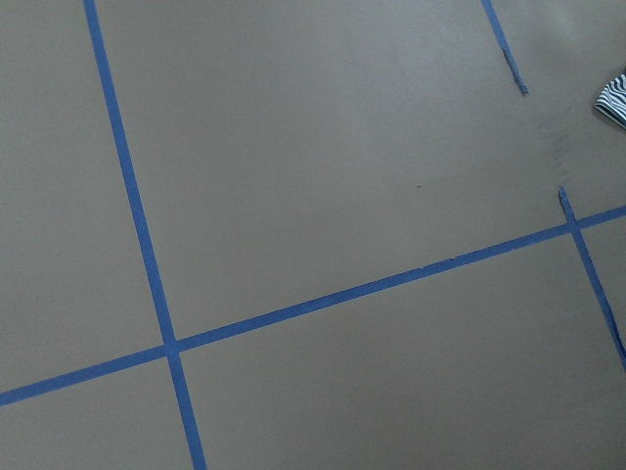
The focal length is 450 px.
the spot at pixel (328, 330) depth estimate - 40.5cm.
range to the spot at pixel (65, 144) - 40.6cm.
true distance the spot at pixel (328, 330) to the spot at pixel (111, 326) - 18.5cm.
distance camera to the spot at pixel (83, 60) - 42.3cm.
